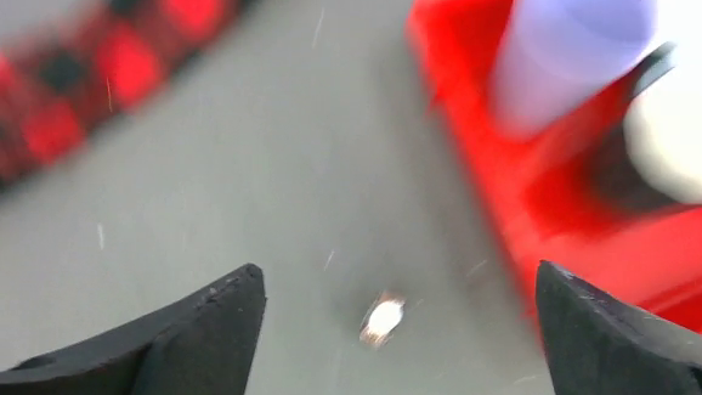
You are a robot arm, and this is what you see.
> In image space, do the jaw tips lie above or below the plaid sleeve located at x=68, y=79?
Below
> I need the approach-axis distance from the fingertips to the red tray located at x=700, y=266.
About 125 mm
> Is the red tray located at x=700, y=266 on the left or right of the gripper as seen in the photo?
Right
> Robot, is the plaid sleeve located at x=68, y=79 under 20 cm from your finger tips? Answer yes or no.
No
